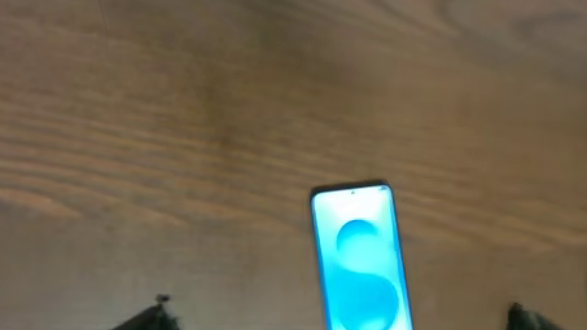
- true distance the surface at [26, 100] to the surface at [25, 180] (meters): 0.059
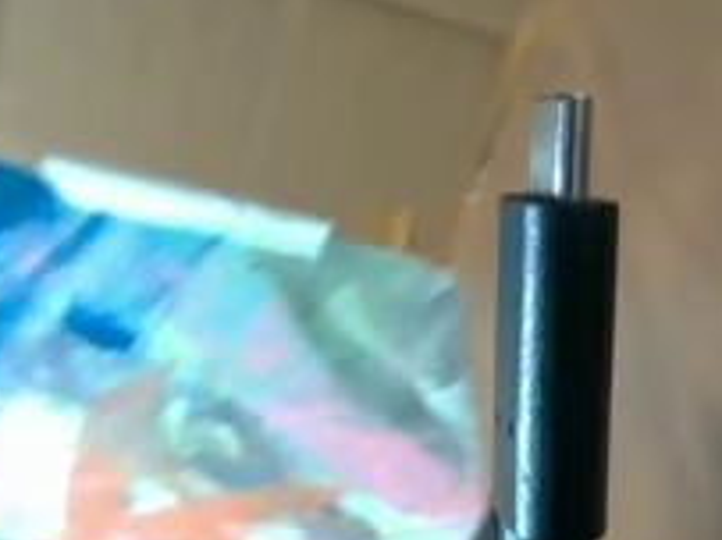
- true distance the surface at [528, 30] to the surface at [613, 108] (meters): 0.236
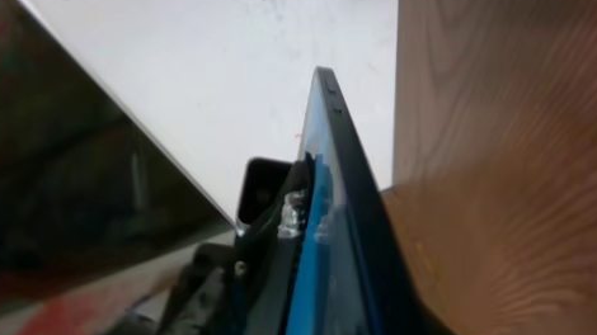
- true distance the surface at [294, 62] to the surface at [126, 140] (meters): 0.744
